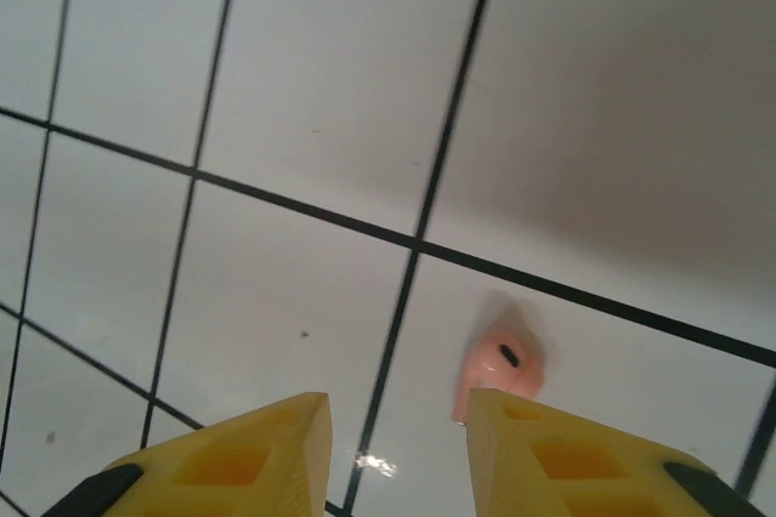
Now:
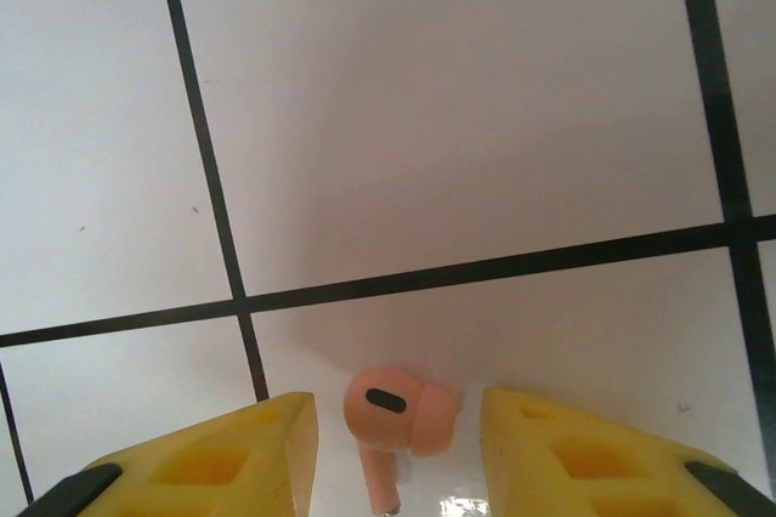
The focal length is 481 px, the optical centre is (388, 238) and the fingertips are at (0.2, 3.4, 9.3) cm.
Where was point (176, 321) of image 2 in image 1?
[356, 229]
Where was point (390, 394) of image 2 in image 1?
[513, 354]
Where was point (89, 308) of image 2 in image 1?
[288, 187]
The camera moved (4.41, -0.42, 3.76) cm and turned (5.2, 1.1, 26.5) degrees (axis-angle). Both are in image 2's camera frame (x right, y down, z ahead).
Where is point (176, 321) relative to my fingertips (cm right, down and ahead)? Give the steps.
Same point in image 1: (356, 229)
Lens distortion: small
Corrected for the turn = (356, 229) rotated by (-5.2, -1.1, -26.5) degrees = (356, 289)
Shift in x = 356 − 176 = 180 px
Pixels from centre = 356 − 388 = -32 px
Depth = (focal length × move right − pixels from centre × move ahead) ÷ shift = (481 × 4.41 − (-32) × 3.76) ÷ 180 = (2121.21 − (-120.32)) ÷ 180 = 2241.53 ÷ 180 = 12.5 cm
Right of the camera = (x − centre x) × depth ÷ focal length = (176 − 388) × 12.5 ÷ 481 = -5.5 cm
Down from the camera = (y − centre y) × depth ÷ focal length = (321 − 238) × 12.5 ÷ 481 = 2.2 cm
From the fingertips = (right, down, depth) − fingertips = (-5.5, 2.2, 12.5) − (0.2, 3.4, 9.3) = (-5.7, -1.2, 3.2) cm
Would closing now pinch that exact spot? no
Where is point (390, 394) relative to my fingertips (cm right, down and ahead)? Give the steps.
Same point in image 1: (513, 354)
Lens distortion: small
Corrected for the turn = (513, 354) rotated by (-5.2, -1.1, -26.5) degrees = (555, 331)
Shift in x = 555 − 390 = 165 px
Pixels from centre = 555 − 388 = 167 px
Depth = (focal length × move right − pixels from centre × move ahead) ÷ shift = (481 × 4.41 − 167 × 3.76) ÷ 165 = (2121.21 − 627.92) ÷ 165 = 1493.29 ÷ 165 = 9.1 cm
Right of the camera = (x − centre x) × depth ÷ focal length = (390 − 388) × 9.1 ÷ 481 = 0.0 cm
Down from the camera = (y − centre y) × depth ÷ focal length = (394 − 238) × 9.1 ÷ 481 = 3.0 cm
From the fingertips = (right, down, depth) − fingertips = (0.0, 3.0, 9.1) − (0.2, 3.4, 9.3) = (-0.2, -0.4, -0.2) cm
Would closing now pinch that exact spot? yes
